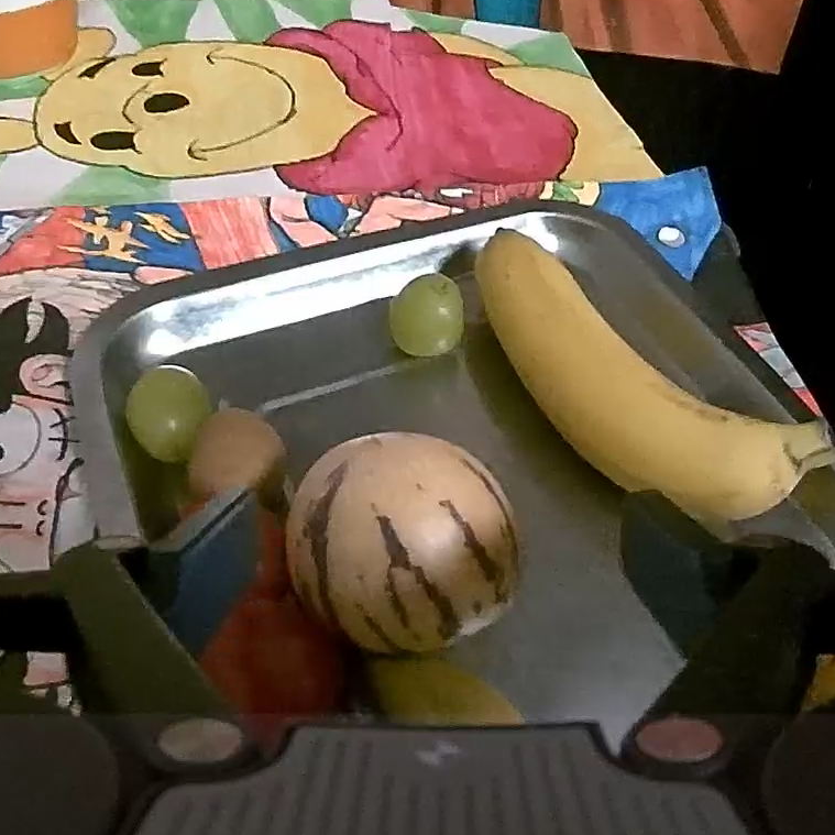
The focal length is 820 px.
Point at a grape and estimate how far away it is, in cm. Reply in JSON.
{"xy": [429, 310], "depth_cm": 25.3}
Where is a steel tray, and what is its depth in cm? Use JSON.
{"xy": [288, 334], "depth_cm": 26.4}
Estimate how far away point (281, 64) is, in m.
0.43
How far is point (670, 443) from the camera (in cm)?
20.6
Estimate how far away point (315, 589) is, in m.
0.17
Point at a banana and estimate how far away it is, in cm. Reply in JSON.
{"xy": [649, 435], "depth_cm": 21.0}
